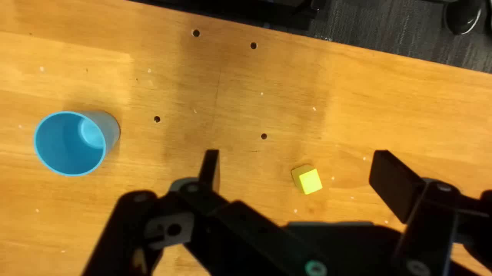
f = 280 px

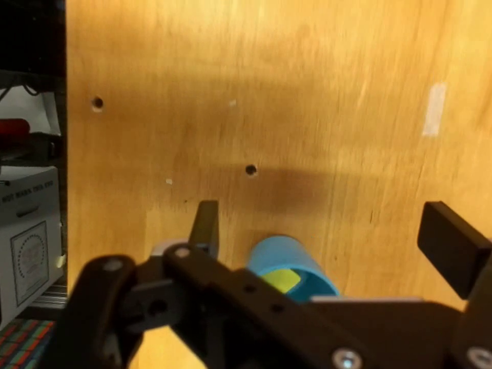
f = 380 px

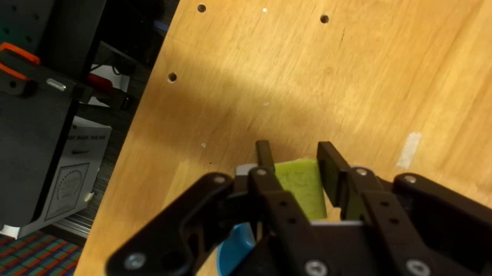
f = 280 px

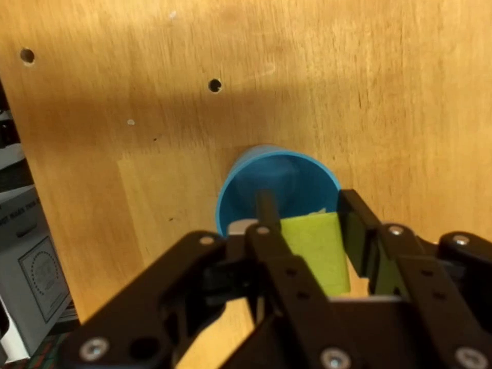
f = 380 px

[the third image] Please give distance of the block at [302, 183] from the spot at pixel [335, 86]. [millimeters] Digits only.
183

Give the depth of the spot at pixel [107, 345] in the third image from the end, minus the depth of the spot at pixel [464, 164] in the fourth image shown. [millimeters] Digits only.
-221

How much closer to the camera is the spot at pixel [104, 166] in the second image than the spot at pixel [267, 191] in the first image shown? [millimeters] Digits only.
141

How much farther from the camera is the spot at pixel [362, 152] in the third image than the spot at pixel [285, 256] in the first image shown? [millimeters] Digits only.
232

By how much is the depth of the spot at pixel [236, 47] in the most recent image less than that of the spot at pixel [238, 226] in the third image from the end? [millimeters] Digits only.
45

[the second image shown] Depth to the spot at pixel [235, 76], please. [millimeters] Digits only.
297

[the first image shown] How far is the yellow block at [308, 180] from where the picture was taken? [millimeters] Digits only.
430

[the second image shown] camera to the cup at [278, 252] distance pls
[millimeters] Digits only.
255

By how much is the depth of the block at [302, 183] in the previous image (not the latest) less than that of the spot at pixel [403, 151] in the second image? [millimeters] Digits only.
147

